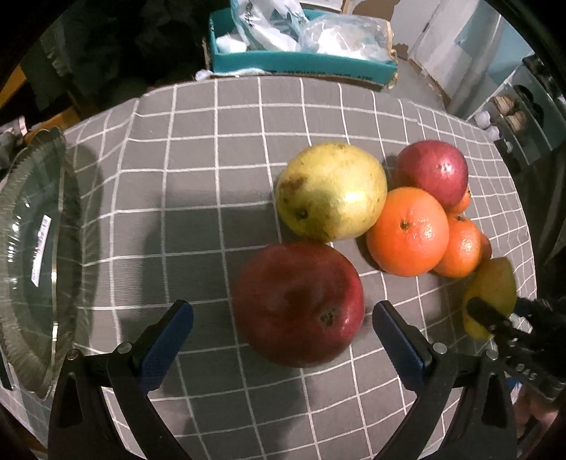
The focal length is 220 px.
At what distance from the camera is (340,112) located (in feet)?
0.607

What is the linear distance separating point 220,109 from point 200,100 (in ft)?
0.078

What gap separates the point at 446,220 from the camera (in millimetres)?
123

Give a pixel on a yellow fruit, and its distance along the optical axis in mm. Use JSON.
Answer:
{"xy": [331, 191], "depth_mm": 104}

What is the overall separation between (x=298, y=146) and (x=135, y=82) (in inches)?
24.25

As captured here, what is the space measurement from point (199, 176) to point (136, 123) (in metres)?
0.087

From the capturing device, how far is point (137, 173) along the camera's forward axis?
0.133 meters

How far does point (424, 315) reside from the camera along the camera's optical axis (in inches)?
6.33

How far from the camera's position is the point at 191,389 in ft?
0.353

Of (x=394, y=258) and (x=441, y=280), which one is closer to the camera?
(x=394, y=258)

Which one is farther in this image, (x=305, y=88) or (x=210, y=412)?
(x=305, y=88)

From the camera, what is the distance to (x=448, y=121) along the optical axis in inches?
8.66

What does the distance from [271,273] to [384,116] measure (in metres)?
0.213

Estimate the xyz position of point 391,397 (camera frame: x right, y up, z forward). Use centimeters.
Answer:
(9.3, -13.4, 13.0)

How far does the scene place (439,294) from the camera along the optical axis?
0.169 metres

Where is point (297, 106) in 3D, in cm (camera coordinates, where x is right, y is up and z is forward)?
(1.5, 12.5, 17.7)

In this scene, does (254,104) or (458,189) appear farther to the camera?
(254,104)

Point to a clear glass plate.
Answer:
(32, 248)

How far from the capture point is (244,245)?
14.8 centimetres

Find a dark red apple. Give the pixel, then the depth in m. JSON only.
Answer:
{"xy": [299, 304], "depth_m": 0.089}
